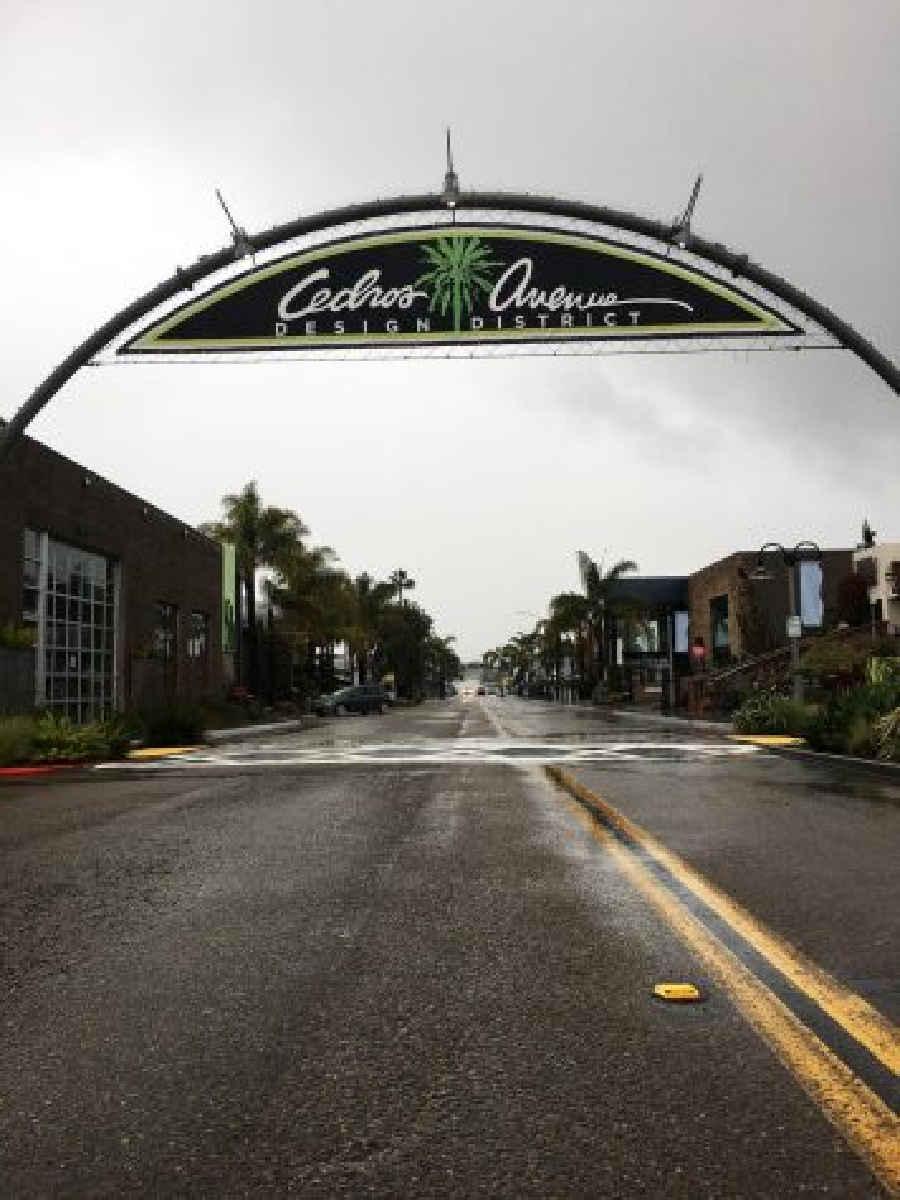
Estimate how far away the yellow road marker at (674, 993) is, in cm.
450.8
